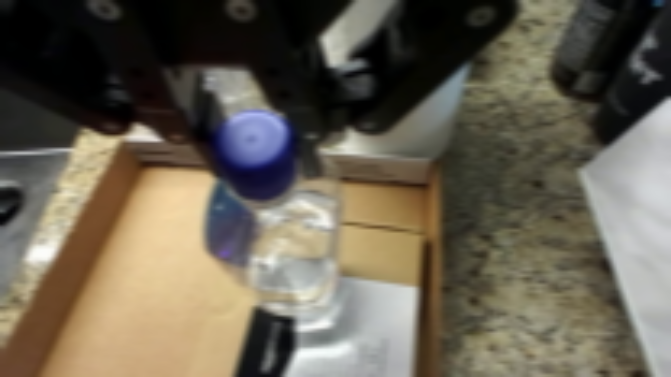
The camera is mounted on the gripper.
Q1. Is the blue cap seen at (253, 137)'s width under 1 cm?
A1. Nope.

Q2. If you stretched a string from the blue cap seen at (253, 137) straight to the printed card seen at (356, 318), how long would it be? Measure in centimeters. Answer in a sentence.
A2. The real-world distance between the blue cap seen at (253, 137) and the printed card seen at (356, 318) is approximately 19.6 cm.

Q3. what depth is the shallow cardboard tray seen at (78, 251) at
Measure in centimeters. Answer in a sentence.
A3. The estimated depth of the shallow cardboard tray seen at (78, 251) from the camera is 35.7 cm.

